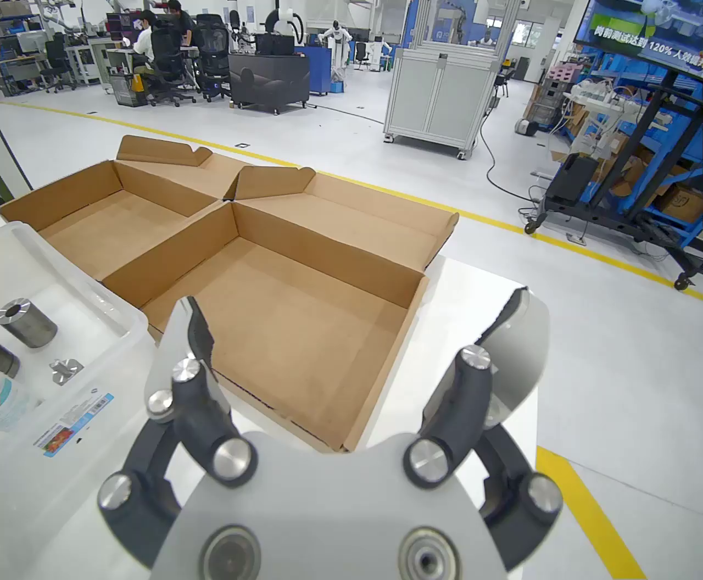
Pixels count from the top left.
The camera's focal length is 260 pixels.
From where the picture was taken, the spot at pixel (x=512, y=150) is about 298.5 cm away.
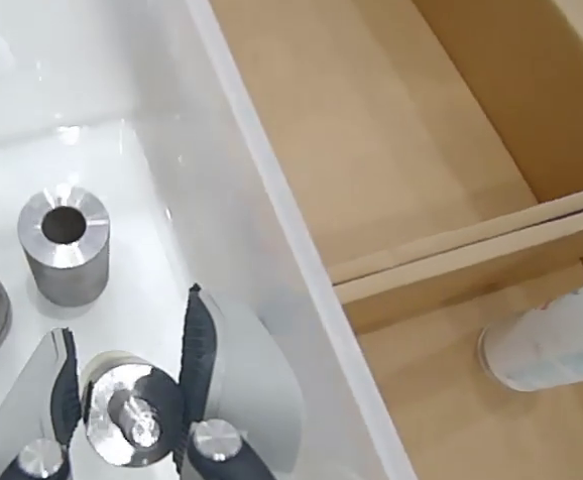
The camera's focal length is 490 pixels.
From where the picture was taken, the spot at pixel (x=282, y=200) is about 16.7 cm away.
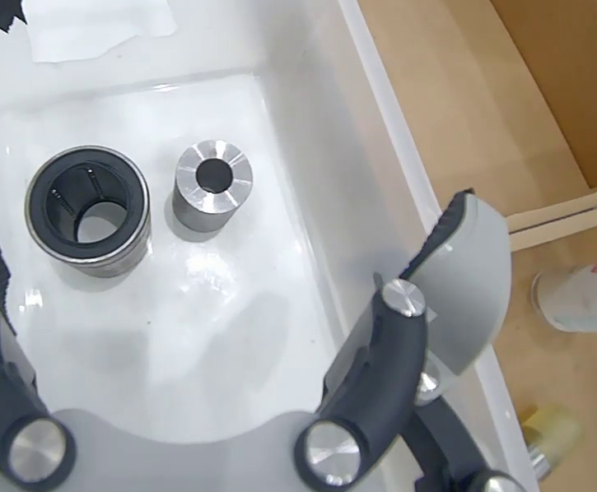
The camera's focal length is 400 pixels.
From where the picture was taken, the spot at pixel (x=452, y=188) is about 28.5 cm away.
